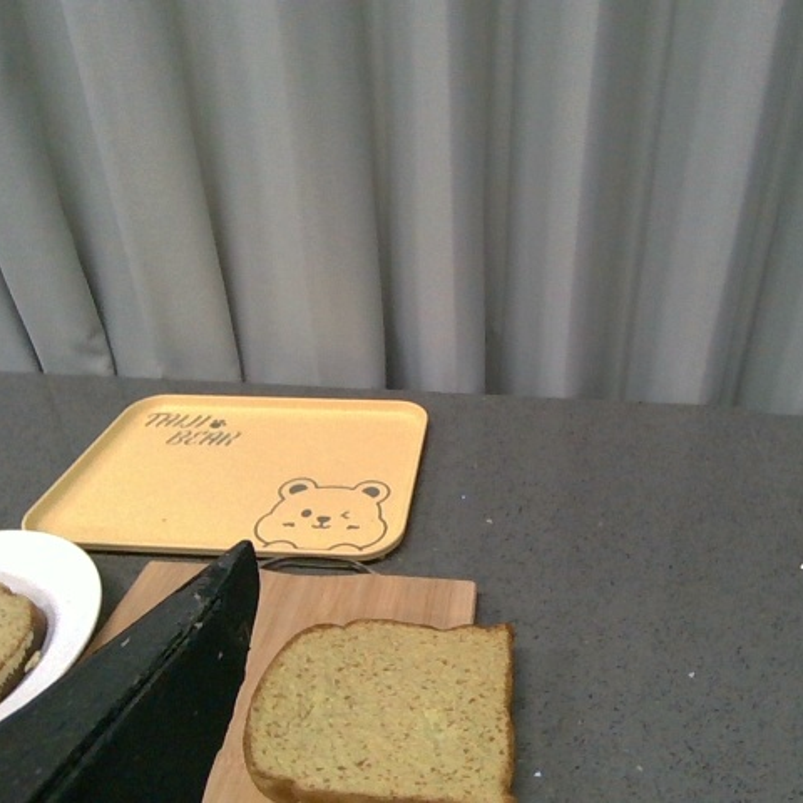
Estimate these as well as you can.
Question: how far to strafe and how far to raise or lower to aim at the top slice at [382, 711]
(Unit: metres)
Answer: 0.055 m left and 0.257 m down, roughly.

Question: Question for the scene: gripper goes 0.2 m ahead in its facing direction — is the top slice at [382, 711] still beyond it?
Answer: No

